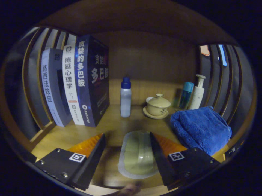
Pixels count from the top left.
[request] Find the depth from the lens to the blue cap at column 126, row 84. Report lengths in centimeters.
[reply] 24.4
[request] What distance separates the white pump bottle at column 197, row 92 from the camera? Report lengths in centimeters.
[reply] 27.8
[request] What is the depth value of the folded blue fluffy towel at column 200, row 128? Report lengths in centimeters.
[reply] 13.3
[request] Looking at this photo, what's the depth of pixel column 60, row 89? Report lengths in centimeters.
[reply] 16.7
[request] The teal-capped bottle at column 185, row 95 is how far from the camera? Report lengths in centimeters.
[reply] 29.3
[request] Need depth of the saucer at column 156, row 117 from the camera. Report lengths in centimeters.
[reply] 26.1
